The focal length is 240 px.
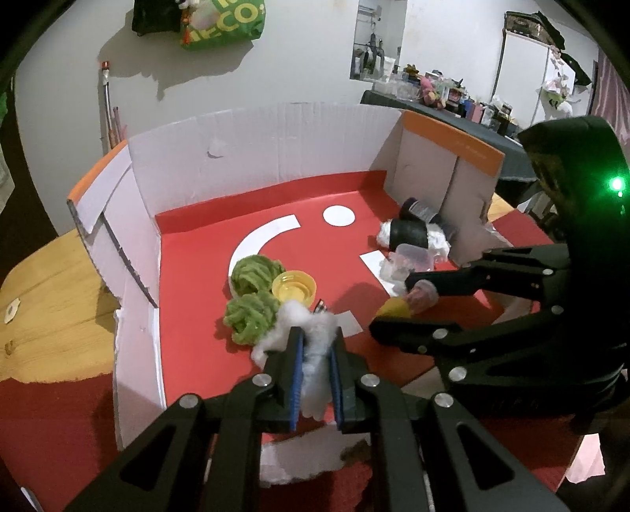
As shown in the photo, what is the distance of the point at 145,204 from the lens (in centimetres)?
17.4

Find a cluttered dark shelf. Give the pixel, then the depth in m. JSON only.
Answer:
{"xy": [452, 106], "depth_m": 0.901}

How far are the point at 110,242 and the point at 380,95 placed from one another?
48.93 inches

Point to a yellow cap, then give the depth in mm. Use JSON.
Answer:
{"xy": [294, 288], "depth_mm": 167}

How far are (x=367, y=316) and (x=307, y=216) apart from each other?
122mm

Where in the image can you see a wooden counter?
(51, 299)

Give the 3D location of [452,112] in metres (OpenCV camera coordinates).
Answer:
(0.723, -0.853, 0.922)

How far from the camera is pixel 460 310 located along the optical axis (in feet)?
0.547

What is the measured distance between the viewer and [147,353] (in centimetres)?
11.9

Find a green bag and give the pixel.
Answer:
[221,23]

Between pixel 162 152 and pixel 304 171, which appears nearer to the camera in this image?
pixel 162 152

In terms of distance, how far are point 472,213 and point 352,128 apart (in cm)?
14.3

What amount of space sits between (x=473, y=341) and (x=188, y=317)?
6.81 inches

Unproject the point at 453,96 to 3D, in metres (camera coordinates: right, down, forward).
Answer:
(0.737, -0.950, 0.884)

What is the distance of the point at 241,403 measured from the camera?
0.066m

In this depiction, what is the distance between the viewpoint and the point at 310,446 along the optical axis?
9.2 cm

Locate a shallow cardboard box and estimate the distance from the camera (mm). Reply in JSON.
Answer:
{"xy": [252, 145], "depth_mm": 191}

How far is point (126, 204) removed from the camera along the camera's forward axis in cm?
13.2

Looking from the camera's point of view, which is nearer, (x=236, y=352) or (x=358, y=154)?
(x=236, y=352)

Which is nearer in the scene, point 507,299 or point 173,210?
point 507,299

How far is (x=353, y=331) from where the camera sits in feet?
0.511

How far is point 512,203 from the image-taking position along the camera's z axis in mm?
1282
